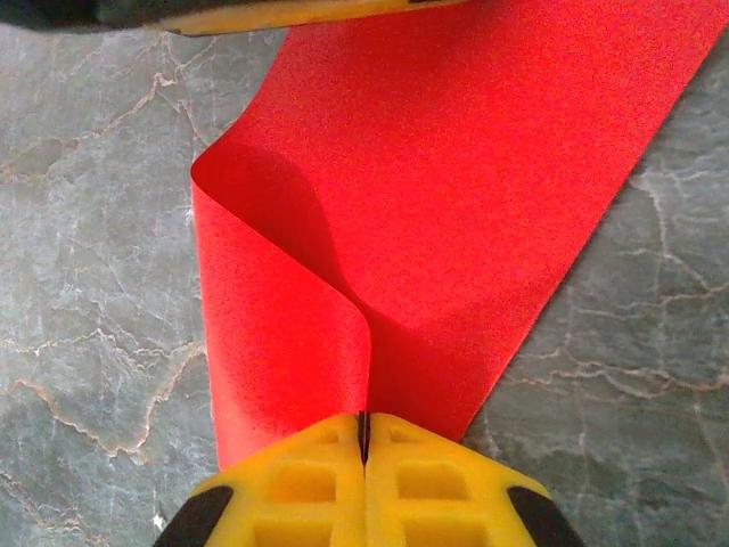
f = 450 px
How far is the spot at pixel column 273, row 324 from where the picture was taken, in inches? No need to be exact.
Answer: 4
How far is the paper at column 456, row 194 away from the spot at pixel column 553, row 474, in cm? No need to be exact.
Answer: 5
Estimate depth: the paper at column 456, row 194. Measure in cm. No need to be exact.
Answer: 9
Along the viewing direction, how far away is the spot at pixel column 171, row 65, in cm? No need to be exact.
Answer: 15
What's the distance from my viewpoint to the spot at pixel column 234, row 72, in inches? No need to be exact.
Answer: 5
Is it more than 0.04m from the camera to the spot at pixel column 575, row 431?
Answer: Yes.
